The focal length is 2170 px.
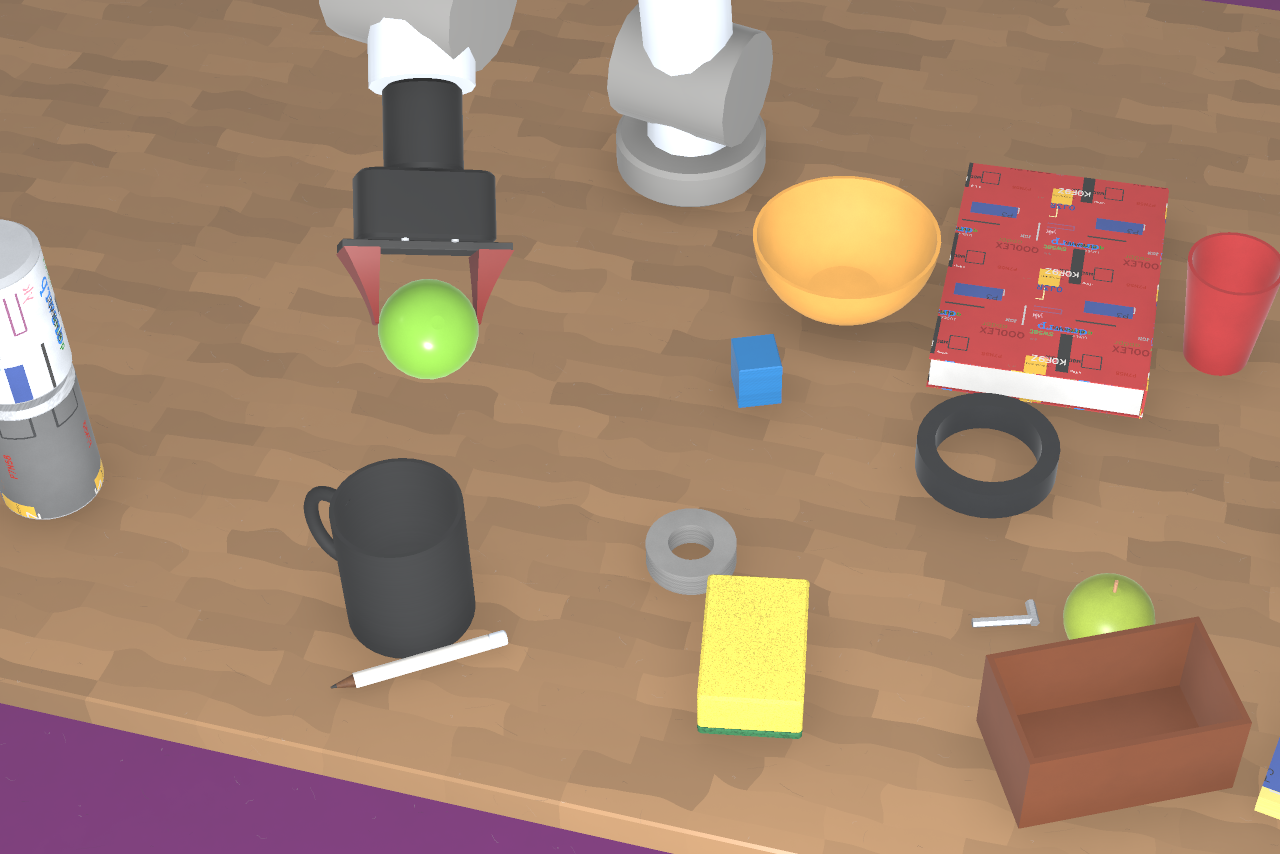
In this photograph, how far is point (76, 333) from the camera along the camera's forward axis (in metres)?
1.695

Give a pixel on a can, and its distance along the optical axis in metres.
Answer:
(49, 454), 1.511 metres

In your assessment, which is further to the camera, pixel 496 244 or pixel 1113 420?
pixel 1113 420

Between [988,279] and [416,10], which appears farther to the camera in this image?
[988,279]

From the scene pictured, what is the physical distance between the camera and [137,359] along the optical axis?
167.3 centimetres

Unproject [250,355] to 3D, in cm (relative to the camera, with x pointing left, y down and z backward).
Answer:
(30.0, -5.5, -167.3)

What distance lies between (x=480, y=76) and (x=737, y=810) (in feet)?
2.616

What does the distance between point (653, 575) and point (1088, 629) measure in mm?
298

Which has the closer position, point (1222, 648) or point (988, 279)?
point (1222, 648)

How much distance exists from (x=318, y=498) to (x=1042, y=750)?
503 mm

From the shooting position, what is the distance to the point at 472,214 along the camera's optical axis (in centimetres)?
146.3

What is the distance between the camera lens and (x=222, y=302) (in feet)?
5.629

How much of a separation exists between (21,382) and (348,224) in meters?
0.384

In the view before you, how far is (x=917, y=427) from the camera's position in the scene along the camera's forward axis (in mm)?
1604

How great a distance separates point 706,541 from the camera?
1523 mm

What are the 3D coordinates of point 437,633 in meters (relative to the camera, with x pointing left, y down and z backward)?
(0.135, 0.138, -1.453)

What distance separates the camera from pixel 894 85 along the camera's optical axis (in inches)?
74.48

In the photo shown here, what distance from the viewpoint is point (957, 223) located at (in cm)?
171.7
